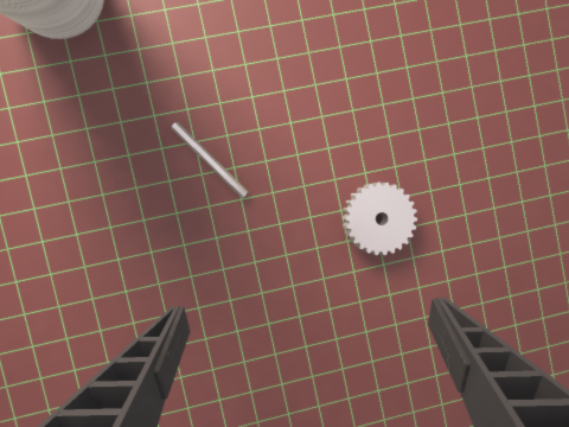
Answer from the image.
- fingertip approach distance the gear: 66 mm.
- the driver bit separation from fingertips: 105 mm.
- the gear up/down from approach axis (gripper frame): Up: 11 mm.
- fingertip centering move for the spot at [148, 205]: Left: 91 mm, then up: 20 mm.
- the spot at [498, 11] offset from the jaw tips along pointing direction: 137 mm.
